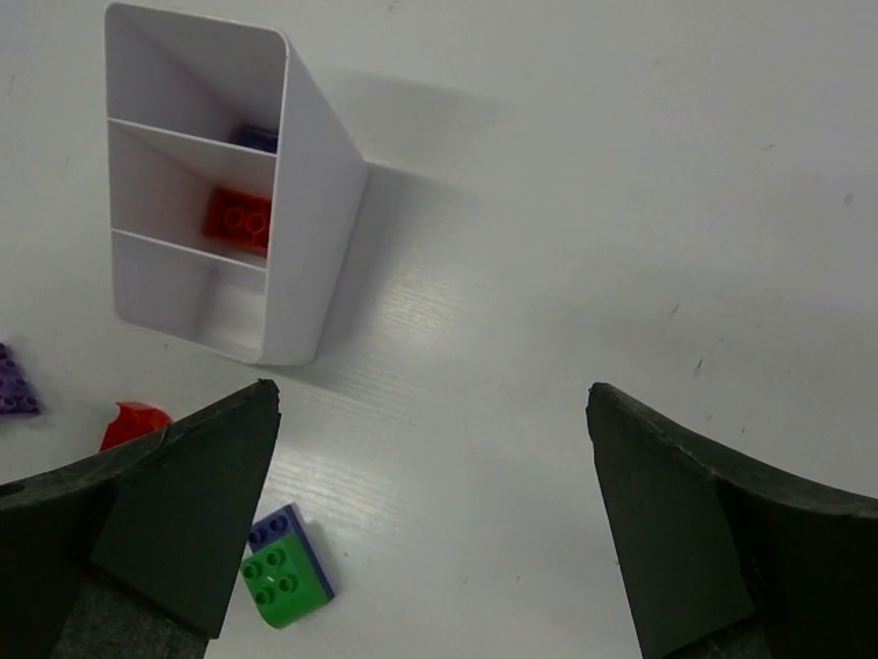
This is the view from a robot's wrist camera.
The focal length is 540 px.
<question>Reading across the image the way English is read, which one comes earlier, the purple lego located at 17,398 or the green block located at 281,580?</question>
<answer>the purple lego</answer>
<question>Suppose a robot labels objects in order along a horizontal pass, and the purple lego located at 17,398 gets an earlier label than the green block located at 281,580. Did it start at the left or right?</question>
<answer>left</answer>
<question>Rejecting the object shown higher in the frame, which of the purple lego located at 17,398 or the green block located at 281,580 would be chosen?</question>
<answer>the green block</answer>
